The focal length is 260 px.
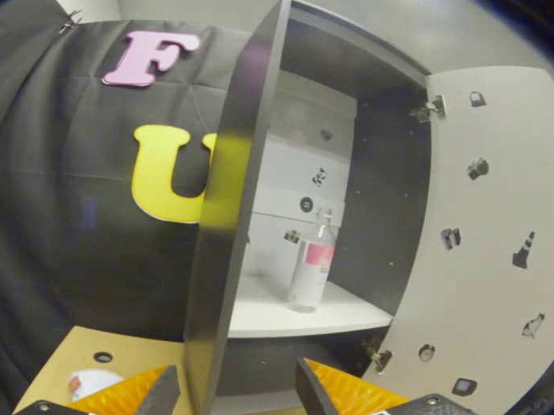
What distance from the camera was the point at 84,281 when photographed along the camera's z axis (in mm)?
594

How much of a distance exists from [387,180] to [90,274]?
889mm

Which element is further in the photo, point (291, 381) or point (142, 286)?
point (142, 286)

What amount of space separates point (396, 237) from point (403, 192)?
0.378 ft

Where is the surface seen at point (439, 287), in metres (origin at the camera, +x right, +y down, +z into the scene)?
(0.298, 0.146, 0.369)

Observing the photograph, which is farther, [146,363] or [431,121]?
[146,363]

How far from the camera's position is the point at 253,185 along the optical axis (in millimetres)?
287

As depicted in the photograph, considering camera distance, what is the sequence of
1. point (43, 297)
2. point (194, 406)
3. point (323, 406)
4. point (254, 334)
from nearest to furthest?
point (323, 406) < point (254, 334) < point (194, 406) < point (43, 297)

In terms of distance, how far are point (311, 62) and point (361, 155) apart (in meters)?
0.32

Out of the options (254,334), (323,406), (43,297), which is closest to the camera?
(323,406)

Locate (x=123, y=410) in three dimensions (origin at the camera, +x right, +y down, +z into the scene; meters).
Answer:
(-0.065, 0.102, 0.062)

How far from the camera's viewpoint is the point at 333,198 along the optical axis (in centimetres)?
70.4

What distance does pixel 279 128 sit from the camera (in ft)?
2.09

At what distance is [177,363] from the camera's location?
1.892 ft

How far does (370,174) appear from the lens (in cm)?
64.2

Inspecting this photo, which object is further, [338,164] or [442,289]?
[338,164]

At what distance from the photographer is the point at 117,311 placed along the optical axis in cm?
63.5

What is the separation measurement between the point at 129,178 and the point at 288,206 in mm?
463

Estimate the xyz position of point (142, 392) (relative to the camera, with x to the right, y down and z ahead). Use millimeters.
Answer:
(-64, 104, 82)

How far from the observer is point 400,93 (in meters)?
0.56

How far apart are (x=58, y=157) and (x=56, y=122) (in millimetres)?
147

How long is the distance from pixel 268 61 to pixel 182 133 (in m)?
0.51

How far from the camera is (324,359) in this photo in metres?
0.54
